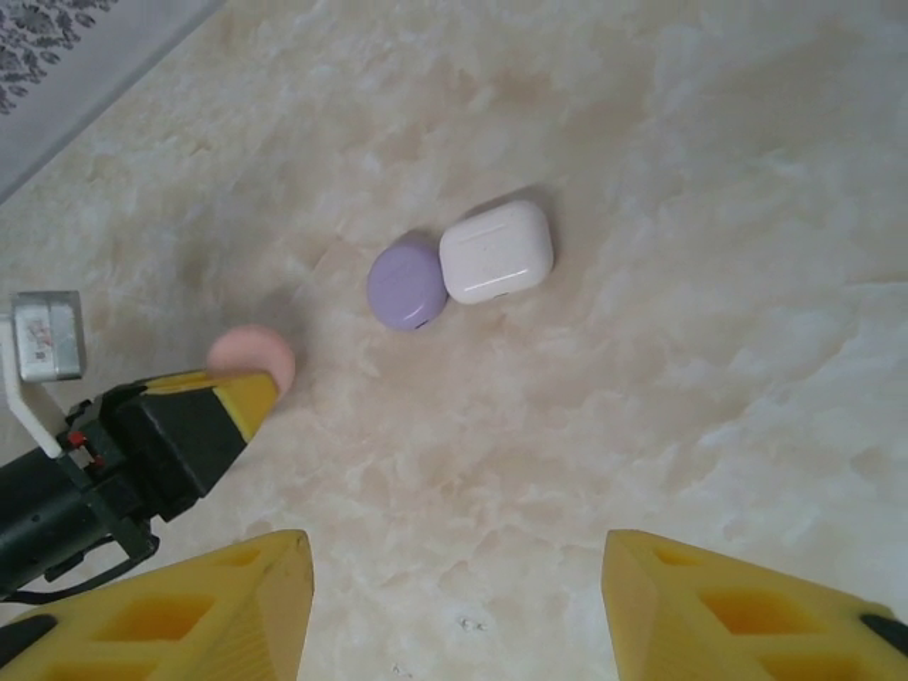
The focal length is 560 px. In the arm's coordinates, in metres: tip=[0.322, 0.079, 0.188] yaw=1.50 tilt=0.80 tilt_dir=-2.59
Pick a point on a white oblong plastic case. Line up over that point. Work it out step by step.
White oblong plastic case: pixel (497, 254)
Spot straight below the gripper: (665, 486)
Offset right in the image ≈ -0.068 m
Offset up in the image ≈ 0.110 m
Image right, in the arm's axes = (cos(yaw), sin(yaw)) = (cos(1.50), sin(1.50)) = (0.071, 0.997)
Image up, in the arm's axes = (-sin(yaw), cos(yaw)) = (-0.997, 0.071)
Move = offset right × image right + offset up × image up = -0.068 × (0.071, 0.997) + 0.110 × (-0.997, 0.071) = (-0.114, -0.060) m
Goal = tip + move = (0.322, 0.079) + (-0.114, -0.060) = (0.208, 0.019) m
Distance to move = √((-0.114)² + (-0.060)²) = 0.129 m
Already lined up (within 0.02 m)? 0.129 ≥ 0.02, so no
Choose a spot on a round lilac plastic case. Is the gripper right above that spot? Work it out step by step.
Round lilac plastic case: pixel (407, 294)
Spot straight below the gripper: (665, 486)
Offset right in the image ≈ -0.121 m
Offset up in the image ≈ 0.098 m
Image right, in the arm's axes = (cos(yaw), sin(yaw)) = (cos(1.50), sin(1.50)) = (0.071, 0.997)
Image up, in the arm's axes = (-sin(yaw), cos(yaw)) = (-0.997, 0.071)
Move = offset right × image right + offset up × image up = -0.121 × (0.071, 0.997) + 0.098 × (-0.997, 0.071) = (-0.106, -0.114) m
Goal = tip + move = (0.322, 0.079) + (-0.106, -0.114) = (0.216, -0.035) m
Distance to move = √((-0.106)² + (-0.114)²) = 0.156 m
Lined up (within 0.02 m)? 0.156 ≥ 0.02, so no
